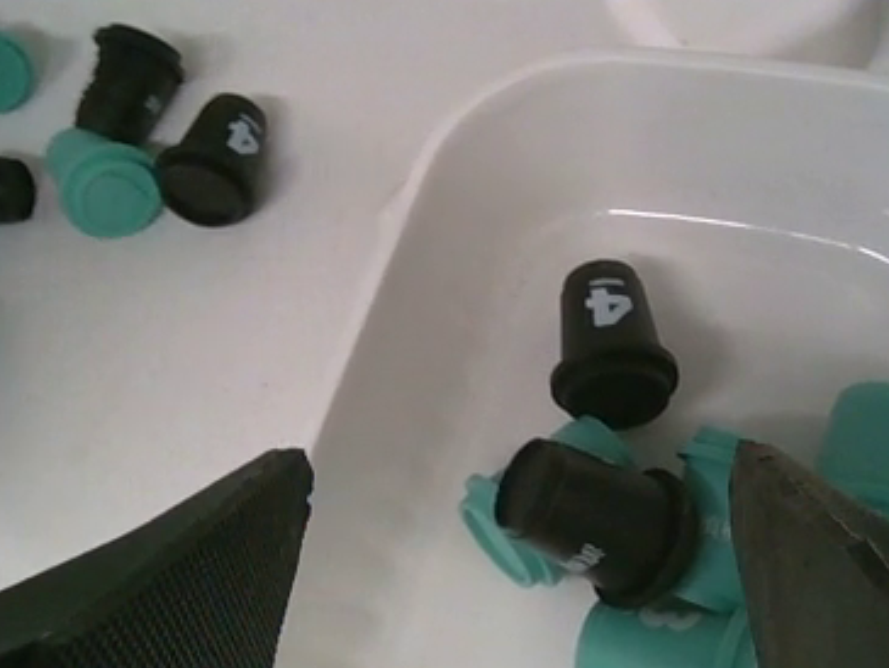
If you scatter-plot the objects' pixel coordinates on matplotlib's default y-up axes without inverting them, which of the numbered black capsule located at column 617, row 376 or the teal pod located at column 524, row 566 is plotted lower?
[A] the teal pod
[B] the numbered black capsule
[B]
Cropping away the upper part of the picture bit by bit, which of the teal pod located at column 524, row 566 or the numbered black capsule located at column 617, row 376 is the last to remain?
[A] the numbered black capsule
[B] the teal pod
[B]
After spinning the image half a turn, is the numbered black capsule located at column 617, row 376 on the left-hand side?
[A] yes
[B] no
[A]
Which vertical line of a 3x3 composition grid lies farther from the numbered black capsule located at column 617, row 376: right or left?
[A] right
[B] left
[B]
